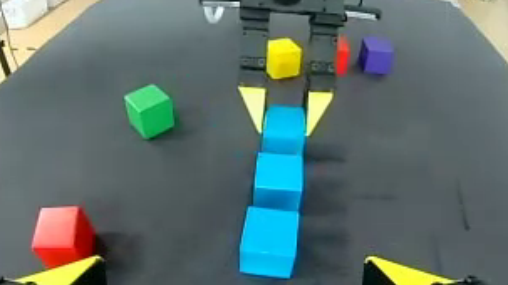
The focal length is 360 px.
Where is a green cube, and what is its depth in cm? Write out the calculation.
Location: (148, 104)
Endpoints: (139, 89), (162, 134)
Apparent size = √((162 − 139)² + (134 − 89)²) = 51 px
True size ≈ 4.3 cm
Depth = focal length × true size / apparent size = 360 × 4.3 / 51 = 30.4 cm
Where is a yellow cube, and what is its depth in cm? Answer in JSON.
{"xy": [282, 51], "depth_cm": 35.1}
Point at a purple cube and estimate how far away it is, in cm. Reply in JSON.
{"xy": [376, 54], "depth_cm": 35.9}
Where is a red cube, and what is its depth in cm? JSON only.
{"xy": [62, 242], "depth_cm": 17.7}
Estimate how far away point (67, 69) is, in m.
0.383
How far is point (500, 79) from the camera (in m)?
0.376
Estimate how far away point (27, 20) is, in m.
2.509
